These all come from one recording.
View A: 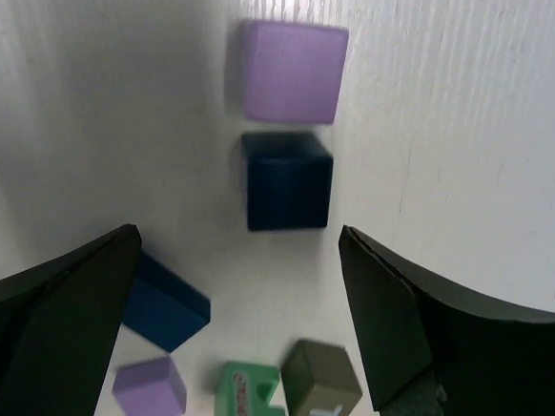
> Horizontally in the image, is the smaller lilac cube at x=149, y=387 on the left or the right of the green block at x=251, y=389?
left
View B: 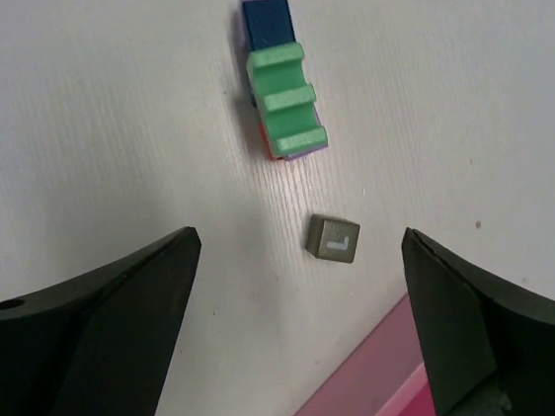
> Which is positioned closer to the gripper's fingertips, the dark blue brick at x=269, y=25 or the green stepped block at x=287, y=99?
green stepped block
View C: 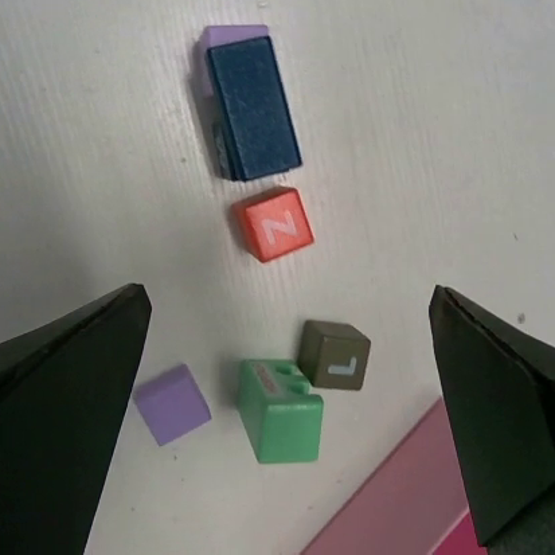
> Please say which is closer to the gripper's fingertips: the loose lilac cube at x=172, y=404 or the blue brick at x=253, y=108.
blue brick
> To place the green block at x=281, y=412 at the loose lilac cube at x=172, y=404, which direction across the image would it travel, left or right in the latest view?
left
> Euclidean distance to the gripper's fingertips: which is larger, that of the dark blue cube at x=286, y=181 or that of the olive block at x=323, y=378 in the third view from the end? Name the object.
olive block
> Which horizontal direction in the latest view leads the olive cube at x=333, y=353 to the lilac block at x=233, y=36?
left
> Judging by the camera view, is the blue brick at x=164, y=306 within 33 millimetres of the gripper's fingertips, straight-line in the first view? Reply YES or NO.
NO
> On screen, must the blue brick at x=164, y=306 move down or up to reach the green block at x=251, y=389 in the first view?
down
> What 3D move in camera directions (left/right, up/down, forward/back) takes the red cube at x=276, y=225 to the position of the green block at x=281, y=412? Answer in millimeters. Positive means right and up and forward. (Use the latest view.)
+4, -86, -17
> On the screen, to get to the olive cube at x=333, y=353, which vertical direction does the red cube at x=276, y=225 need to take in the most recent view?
down
